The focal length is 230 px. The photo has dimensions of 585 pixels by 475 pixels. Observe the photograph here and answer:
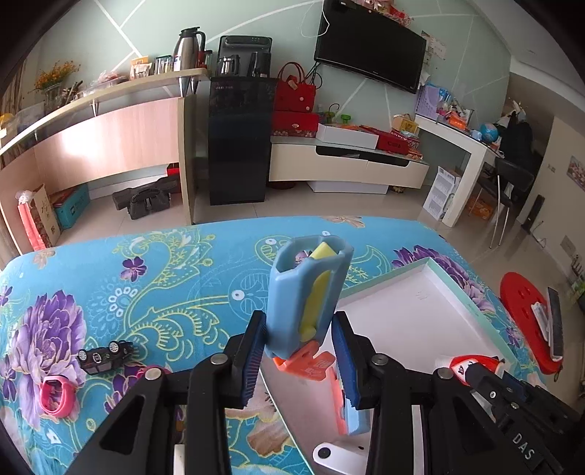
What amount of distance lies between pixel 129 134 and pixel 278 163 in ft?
2.98

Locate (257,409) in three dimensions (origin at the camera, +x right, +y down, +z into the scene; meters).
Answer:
(-0.035, 0.138, 0.168)

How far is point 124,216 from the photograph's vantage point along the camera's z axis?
98.9 centimetres

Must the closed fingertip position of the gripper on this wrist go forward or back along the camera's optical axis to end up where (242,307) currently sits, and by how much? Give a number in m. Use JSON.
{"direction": "forward", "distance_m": 0.115}

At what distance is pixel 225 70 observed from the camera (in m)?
0.79

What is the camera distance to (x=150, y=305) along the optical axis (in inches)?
8.71

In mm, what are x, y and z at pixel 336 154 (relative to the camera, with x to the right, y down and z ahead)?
(244, -634, 1260)

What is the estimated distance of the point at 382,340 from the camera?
0.766 feet

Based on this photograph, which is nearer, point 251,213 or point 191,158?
point 191,158

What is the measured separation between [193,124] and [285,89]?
1.875ft

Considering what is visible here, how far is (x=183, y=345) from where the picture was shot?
200 millimetres

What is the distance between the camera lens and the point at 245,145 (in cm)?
102.2

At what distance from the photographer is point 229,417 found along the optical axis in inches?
6.18

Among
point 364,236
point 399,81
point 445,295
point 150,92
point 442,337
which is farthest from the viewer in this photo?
point 399,81

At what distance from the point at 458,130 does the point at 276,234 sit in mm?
1817

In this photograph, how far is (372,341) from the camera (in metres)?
0.23

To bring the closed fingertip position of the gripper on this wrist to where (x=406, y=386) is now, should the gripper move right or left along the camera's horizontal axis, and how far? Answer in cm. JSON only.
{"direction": "right", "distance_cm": 3.7}

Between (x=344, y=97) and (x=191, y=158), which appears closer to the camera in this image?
(x=191, y=158)

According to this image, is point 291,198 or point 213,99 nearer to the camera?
point 213,99

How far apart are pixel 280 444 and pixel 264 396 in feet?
0.16

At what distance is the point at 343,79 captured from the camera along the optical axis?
119.4 cm

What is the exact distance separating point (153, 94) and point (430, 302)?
5.375 ft

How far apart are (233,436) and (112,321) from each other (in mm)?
188

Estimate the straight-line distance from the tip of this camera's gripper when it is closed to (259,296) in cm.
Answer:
13.8

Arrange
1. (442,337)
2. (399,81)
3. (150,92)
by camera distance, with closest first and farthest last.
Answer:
1. (442,337)
2. (150,92)
3. (399,81)

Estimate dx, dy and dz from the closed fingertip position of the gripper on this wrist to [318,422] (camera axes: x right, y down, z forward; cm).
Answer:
(2.0, 11.3, 3.1)

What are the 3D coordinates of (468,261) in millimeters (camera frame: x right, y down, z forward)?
(1169, 25, 1203)
